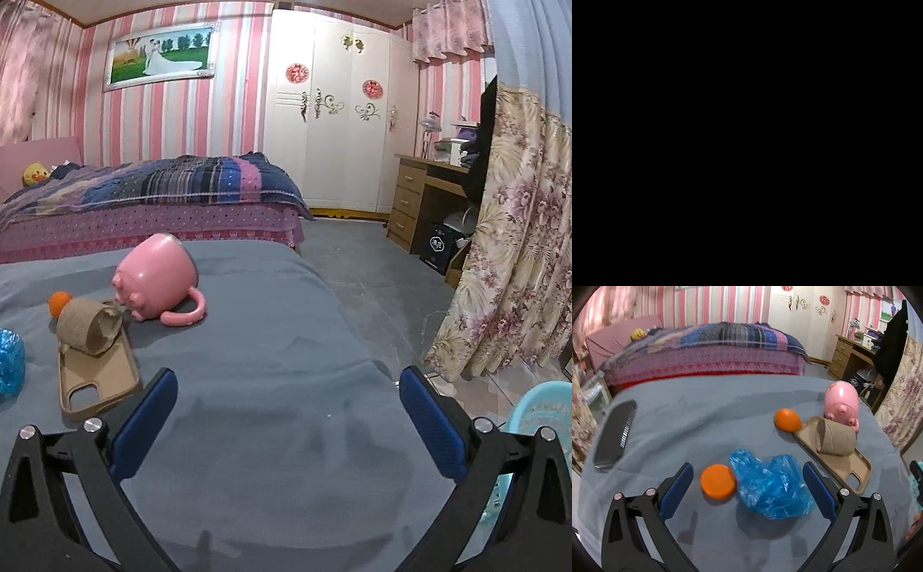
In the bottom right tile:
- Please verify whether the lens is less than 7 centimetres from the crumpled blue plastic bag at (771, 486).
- no
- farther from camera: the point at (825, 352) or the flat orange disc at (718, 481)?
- the point at (825, 352)
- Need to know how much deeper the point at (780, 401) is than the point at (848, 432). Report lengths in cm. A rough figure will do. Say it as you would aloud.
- nine centimetres
